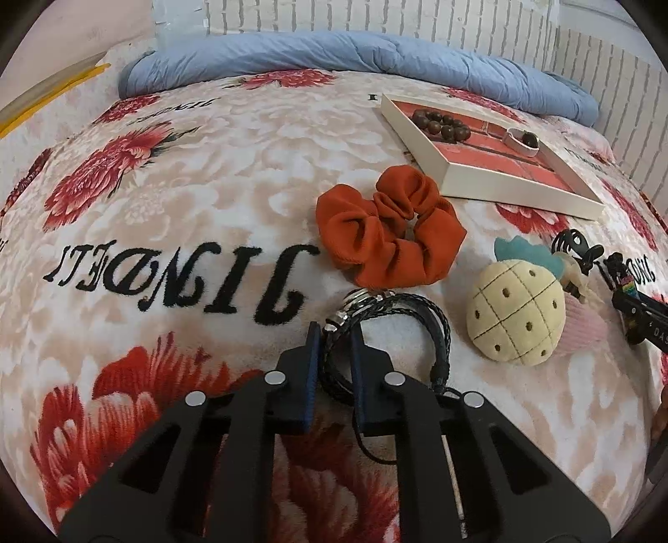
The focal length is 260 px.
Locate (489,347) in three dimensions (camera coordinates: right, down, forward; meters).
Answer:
(0.079, 0.041, 0.109)

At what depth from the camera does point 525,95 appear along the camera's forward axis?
1.930ft

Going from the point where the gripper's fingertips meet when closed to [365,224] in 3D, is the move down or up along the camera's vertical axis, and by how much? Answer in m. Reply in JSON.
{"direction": "up", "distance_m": 0.057}

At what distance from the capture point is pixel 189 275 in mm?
143

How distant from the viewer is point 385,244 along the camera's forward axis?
0.138 meters

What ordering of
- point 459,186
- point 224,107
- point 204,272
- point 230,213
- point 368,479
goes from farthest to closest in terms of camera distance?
1. point 224,107
2. point 459,186
3. point 230,213
4. point 204,272
5. point 368,479

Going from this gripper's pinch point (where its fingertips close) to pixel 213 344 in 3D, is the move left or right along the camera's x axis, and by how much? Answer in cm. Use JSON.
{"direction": "left", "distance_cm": 6.1}

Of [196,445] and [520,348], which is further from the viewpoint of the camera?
[520,348]

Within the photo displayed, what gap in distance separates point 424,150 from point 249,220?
0.174 metres

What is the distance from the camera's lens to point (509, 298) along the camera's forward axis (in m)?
0.103

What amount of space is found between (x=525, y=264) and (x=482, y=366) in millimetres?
60

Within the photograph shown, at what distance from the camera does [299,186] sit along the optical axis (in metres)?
0.205

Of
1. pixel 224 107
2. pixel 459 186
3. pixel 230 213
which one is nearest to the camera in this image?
pixel 230 213

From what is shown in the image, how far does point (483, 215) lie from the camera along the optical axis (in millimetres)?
204

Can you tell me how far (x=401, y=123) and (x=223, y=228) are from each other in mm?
238

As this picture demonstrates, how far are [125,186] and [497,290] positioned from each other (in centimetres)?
34.8

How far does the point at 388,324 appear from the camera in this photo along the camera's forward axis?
133 mm

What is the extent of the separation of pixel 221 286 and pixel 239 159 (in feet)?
0.510

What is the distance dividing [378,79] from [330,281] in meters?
0.654

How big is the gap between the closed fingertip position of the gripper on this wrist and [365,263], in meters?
0.040

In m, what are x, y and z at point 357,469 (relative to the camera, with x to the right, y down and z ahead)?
(0.010, 0.085, 0.083)

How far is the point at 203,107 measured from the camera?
0.382 meters

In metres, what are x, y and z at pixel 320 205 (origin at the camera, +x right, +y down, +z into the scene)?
(-0.008, -0.037, 0.154)

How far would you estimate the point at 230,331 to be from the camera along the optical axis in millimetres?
123

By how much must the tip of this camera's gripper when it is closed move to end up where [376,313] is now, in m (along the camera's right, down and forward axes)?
(0.022, -0.010, 0.001)

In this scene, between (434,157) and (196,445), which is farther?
(434,157)

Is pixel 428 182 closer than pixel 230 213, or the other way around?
pixel 428 182
